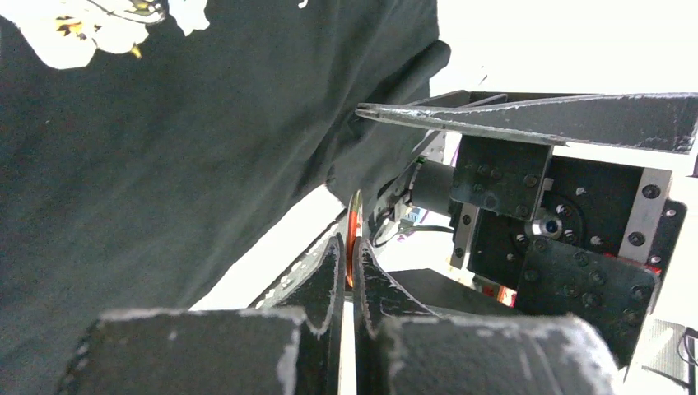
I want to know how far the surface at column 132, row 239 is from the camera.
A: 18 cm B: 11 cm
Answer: A
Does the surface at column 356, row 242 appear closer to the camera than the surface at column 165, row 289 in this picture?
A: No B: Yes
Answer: B
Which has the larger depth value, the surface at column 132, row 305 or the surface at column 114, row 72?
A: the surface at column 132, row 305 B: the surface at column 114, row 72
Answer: A
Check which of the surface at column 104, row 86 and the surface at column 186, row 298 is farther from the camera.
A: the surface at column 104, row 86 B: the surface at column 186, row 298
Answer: B
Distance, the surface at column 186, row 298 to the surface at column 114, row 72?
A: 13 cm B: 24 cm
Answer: A
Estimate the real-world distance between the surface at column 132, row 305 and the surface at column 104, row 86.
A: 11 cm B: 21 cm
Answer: A
